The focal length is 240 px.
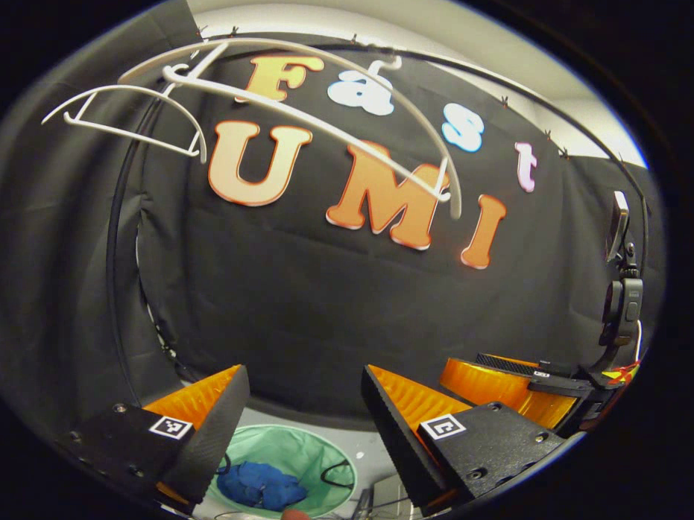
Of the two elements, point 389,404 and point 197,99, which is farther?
point 197,99

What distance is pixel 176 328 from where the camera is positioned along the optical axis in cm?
74.0

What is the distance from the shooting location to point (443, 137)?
0.665 metres

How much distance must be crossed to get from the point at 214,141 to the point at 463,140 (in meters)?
0.828

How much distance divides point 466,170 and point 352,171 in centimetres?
41.4

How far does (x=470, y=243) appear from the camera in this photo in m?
0.784

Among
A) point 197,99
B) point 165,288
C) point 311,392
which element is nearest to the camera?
point 197,99

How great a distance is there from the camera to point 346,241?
0.714 metres

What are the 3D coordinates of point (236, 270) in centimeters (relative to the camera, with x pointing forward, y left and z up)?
(69.7, 34.8, -3.9)

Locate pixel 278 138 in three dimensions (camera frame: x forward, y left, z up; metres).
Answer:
(0.576, 0.180, 0.394)

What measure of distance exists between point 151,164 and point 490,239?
4.087 ft

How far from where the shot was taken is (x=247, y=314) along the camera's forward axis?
0.745 meters

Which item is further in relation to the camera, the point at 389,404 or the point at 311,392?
the point at 311,392

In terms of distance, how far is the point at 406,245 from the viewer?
0.747 m

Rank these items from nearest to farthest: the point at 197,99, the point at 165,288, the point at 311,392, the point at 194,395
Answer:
the point at 194,395 < the point at 197,99 < the point at 165,288 < the point at 311,392

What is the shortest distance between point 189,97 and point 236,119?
0.239m

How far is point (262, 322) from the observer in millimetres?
760

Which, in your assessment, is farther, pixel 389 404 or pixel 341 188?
pixel 341 188

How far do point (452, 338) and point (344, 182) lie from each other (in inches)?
31.73

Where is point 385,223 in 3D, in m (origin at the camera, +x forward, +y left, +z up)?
(0.711, -0.120, 0.124)

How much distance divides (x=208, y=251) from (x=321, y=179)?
17.35 inches

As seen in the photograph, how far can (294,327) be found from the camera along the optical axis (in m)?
0.779

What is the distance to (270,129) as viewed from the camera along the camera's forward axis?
1.890 ft
